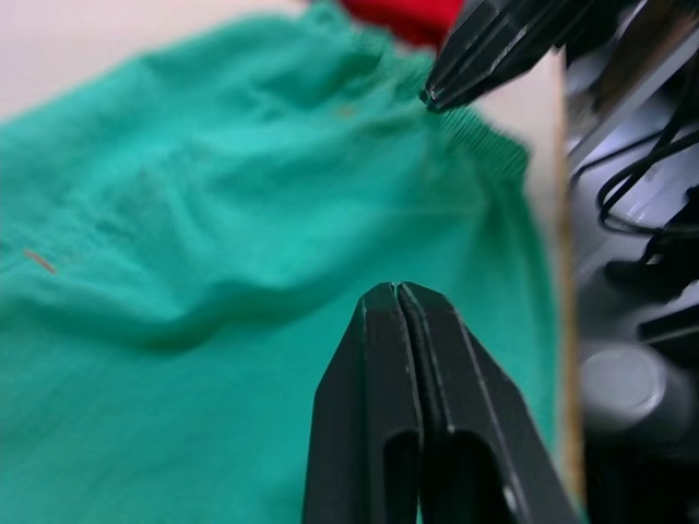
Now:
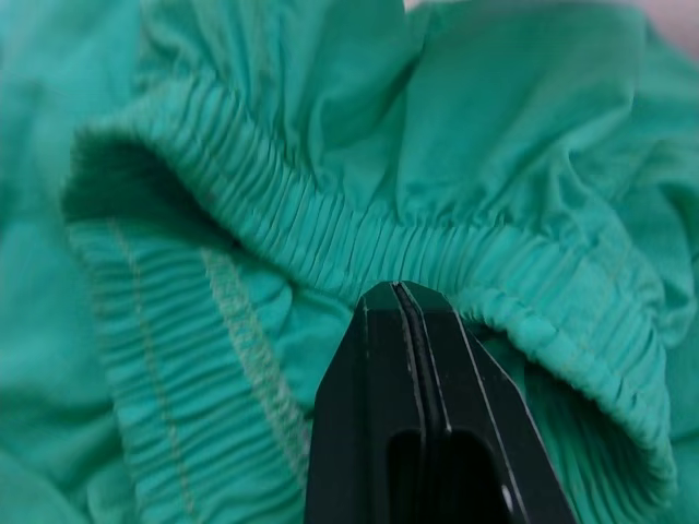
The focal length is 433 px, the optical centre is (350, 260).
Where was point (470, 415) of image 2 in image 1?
on the gripper
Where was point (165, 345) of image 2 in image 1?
out of view
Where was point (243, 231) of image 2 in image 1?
out of view
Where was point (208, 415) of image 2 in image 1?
out of view
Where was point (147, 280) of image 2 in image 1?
out of view
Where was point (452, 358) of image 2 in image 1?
on the gripper
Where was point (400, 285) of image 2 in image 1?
on the gripper
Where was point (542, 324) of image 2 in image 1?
out of view
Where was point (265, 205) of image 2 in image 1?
out of view
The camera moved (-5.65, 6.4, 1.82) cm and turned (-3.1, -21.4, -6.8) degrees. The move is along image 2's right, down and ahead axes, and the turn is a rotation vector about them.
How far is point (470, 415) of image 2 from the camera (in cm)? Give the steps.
Same point in image 1: it moves with the camera, so can't triangulate
Estimated depth ~ 5.8 cm
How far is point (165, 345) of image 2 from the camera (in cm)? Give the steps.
Same point in image 1: out of view, so can't triangulate
Estimated depth ~ 8.2 cm
